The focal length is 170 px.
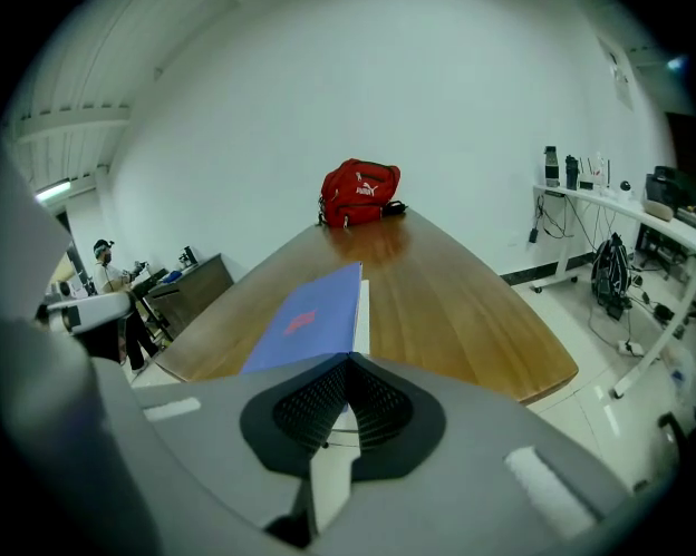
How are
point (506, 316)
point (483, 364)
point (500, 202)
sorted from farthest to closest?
point (500, 202), point (506, 316), point (483, 364)

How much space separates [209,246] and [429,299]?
1657mm

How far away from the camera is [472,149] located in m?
0.651

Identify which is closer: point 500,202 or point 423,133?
point 423,133

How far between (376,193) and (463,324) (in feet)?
2.162

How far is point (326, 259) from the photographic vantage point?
0.421 metres

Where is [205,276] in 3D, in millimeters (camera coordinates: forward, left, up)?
(1107, 1117, 4)

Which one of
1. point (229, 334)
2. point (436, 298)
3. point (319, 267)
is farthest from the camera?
point (319, 267)

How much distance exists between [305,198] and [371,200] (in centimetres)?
46.1

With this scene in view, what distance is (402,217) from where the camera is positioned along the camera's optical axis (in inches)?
24.27

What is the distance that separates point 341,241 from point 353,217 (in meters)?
0.211

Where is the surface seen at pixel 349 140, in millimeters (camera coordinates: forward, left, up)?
(740, -6, 720)

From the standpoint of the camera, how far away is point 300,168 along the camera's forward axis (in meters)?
0.844

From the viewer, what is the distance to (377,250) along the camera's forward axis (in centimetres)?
38.5

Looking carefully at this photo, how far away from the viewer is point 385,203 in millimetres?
712

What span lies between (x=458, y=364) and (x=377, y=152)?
97.3 cm

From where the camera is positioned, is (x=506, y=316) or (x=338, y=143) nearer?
(x=506, y=316)

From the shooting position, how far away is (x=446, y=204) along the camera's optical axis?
32.74 inches

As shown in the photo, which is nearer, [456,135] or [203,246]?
[456,135]

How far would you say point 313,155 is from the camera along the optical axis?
0.799 m

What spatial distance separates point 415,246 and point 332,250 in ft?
0.748

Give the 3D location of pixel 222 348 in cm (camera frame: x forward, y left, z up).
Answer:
(21.8, 19.5, -11.0)

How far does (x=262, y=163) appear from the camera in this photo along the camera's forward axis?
84.2 cm
